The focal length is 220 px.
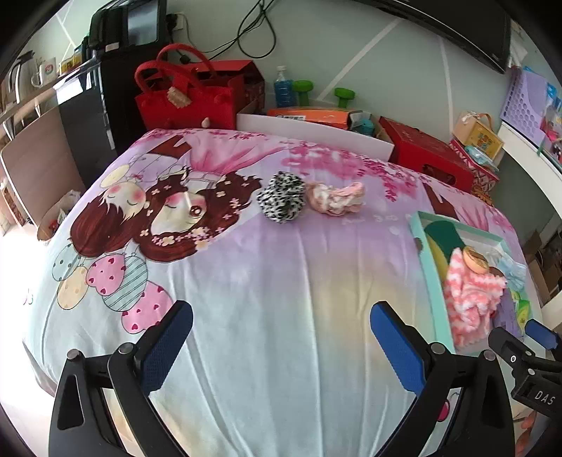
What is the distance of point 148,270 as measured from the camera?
0.710ft

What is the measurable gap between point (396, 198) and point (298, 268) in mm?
257

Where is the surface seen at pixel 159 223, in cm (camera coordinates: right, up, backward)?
(-16.4, 2.5, -26.2)

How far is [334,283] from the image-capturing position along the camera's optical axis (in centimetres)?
23.2

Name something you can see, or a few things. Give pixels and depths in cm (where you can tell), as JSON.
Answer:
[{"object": "pale pink scrunchie", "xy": [335, 198], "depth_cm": 27.4}, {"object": "blue bottle", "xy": [282, 88], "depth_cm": 60.0}, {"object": "shallow teal tray", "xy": [430, 277], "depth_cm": 23.4}, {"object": "black-and-white fuzzy scrunchie", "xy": [281, 201], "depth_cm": 24.4}, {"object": "black cabinet", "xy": [87, 105]}, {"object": "orange box", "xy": [309, 116], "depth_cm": 48.0}]

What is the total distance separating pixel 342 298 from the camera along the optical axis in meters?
0.221

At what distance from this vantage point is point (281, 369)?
16.9 centimetres

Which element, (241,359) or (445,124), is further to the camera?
(445,124)

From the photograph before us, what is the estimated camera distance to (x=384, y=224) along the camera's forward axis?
12.14 inches

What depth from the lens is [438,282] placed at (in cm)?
21.3

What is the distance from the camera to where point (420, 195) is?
1.252ft

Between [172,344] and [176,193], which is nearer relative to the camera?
[172,344]

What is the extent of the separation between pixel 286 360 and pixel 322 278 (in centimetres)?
9.8

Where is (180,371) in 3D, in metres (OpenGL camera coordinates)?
(-0.091, -0.119, -0.156)

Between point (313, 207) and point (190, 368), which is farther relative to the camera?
point (313, 207)

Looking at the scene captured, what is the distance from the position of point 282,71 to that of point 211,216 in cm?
62.6

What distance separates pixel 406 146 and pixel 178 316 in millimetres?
646

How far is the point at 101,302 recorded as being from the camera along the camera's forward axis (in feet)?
0.587
